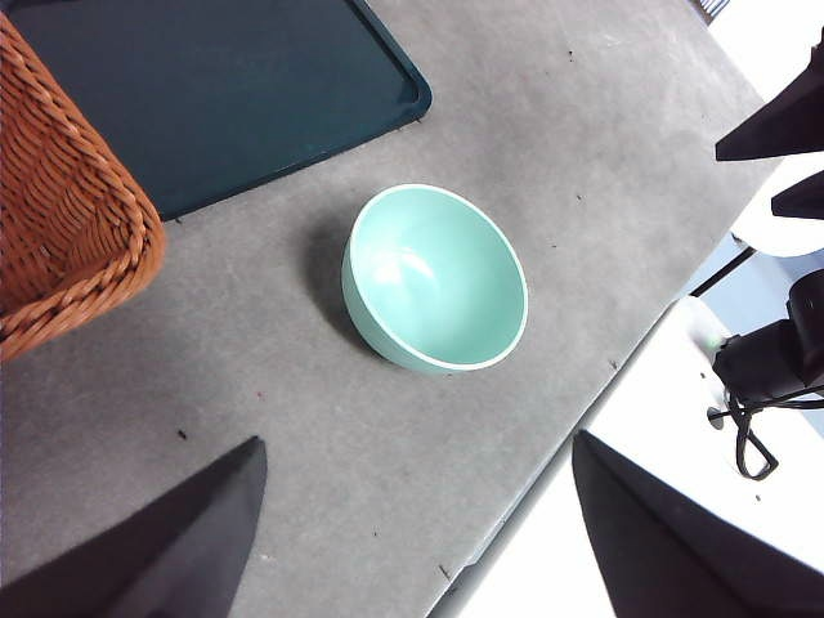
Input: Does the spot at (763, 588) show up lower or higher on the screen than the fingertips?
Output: lower
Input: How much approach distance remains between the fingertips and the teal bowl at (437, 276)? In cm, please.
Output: 27.8 cm
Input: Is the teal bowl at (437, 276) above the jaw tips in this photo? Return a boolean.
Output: true
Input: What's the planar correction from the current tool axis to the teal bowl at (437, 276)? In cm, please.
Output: right: 0.9 cm, down: 4.8 cm
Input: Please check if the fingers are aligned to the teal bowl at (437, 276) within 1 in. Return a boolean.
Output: false
